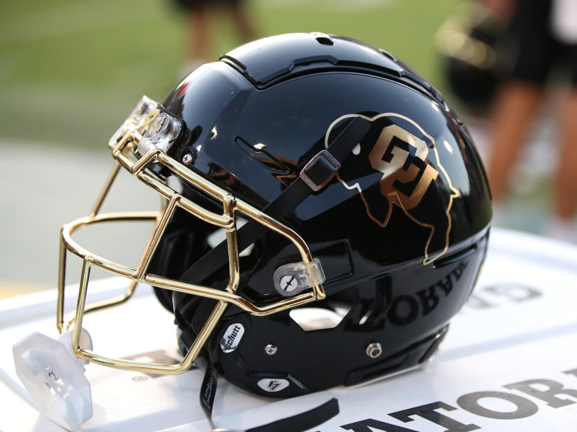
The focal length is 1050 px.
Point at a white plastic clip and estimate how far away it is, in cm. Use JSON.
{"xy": [298, 277], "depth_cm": 81.9}
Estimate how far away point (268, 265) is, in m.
0.82
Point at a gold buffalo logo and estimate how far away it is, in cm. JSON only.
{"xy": [401, 176], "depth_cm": 83.7}
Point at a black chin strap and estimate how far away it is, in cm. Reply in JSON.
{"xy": [285, 200], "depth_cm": 80.9}
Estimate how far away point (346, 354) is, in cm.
87.0
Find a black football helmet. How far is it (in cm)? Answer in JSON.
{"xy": [301, 216], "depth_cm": 81.6}
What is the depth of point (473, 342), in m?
0.97
